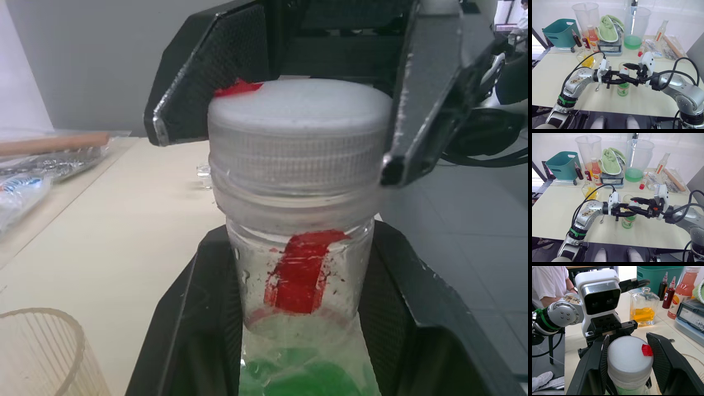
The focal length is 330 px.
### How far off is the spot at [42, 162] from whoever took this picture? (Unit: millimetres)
458 millimeters.

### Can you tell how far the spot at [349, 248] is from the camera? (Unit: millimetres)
That's 61 millimeters.

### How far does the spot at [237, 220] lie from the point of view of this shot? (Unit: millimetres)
About 61 millimeters.

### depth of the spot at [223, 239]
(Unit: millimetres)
Roughly 74 millimeters from the viewpoint.

